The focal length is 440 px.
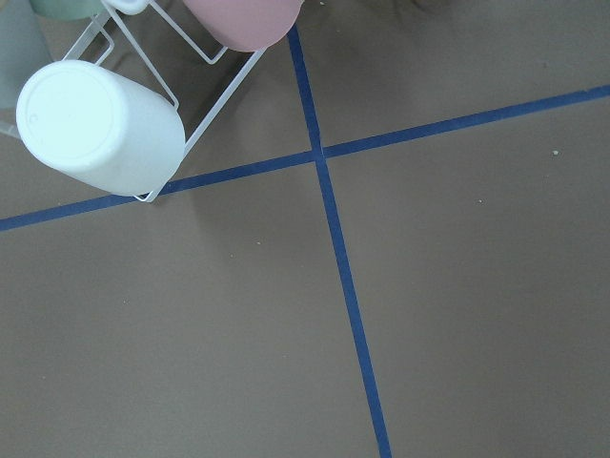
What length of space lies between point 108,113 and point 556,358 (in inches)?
15.33

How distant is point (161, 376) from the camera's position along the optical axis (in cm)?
38.7

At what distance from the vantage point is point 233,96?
1.269ft

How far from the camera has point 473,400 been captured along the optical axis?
38.1cm

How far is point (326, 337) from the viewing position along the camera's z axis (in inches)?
15.12

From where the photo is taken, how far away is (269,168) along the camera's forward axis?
0.386 meters

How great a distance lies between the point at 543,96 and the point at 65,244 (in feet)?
1.426

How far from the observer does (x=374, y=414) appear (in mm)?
383

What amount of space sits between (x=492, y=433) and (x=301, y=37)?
1.244 ft

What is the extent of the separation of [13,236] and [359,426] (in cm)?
34.6

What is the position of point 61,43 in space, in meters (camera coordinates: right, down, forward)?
(-0.215, -0.166, 0.389)

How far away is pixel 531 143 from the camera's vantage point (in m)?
0.380

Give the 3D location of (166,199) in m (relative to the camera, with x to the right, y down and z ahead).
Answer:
(-0.122, -0.028, 0.388)

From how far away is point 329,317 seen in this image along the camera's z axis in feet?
1.260

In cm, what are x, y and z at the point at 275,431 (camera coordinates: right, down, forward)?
(-2.6, 17.3, 38.5)

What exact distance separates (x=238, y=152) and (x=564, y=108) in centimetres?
28.3

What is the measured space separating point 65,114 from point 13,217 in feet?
0.713

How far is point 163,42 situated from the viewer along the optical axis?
1.270ft
